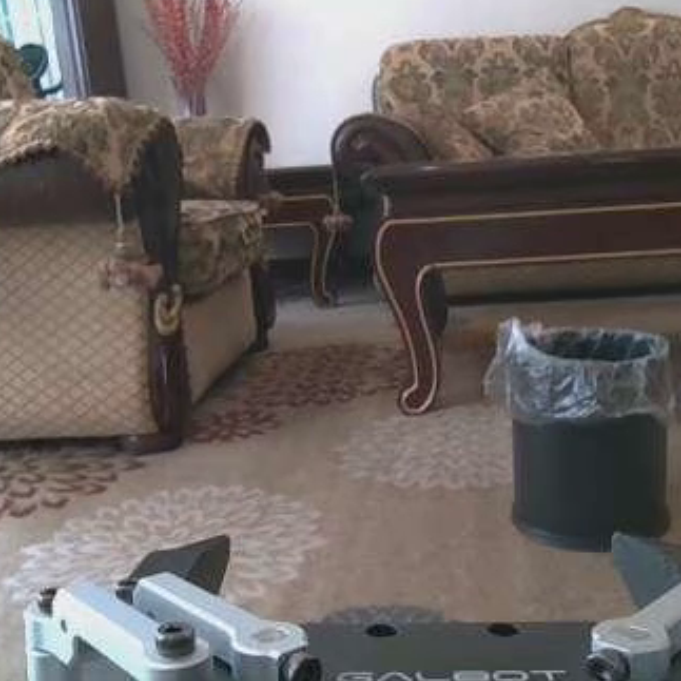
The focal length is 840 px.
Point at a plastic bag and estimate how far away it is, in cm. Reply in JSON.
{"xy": [580, 376], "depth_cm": 106.0}
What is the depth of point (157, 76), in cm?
364.1
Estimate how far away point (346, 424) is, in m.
1.732
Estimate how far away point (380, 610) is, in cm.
100.2
